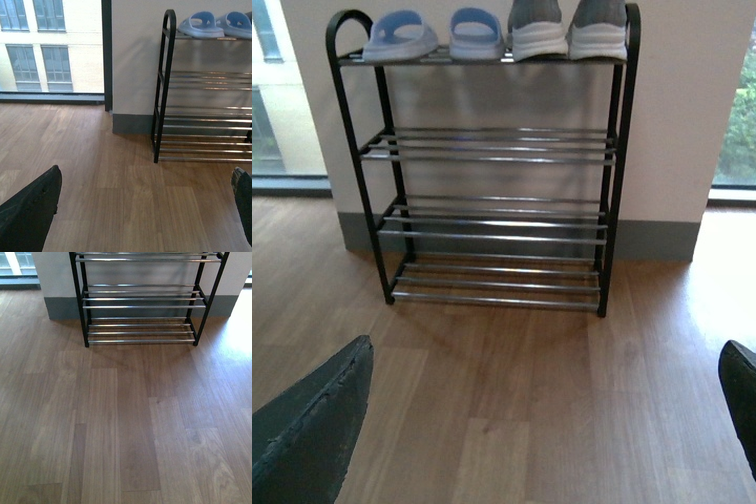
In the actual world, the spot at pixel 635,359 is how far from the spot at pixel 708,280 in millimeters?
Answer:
approximately 353 mm
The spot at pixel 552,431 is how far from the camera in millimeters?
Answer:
approximately 692 mm
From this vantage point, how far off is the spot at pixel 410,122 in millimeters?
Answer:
approximately 954 mm
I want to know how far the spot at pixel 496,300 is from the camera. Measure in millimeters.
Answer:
approximately 957 mm
